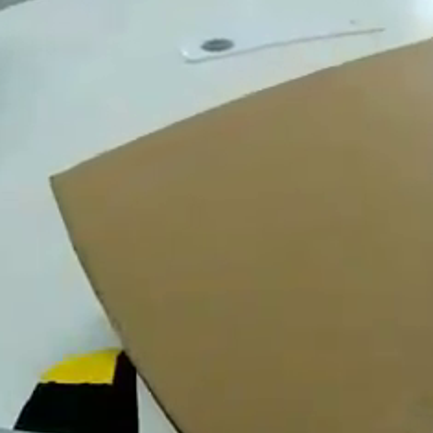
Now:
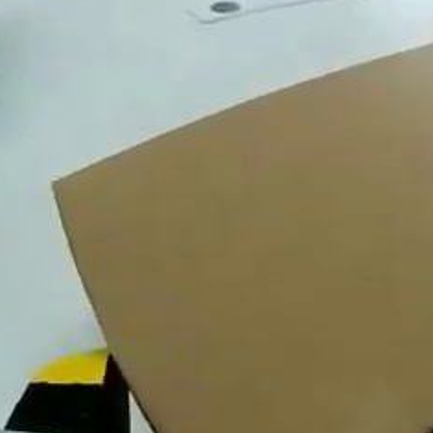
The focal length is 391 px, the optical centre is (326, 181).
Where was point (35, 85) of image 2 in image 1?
[11, 126]
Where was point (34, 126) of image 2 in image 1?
out of view
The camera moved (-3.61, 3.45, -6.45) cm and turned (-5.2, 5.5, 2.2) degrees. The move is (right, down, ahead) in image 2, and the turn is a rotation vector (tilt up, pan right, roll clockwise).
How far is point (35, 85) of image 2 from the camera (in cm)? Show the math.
Match in image 1: (11, 126)
Lens distortion: too large to triangulate
Estimated depth ≈ 32.1 cm
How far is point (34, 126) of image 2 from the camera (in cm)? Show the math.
Match in image 1: out of view, so can't triangulate
Estimated depth ≈ 28.0 cm
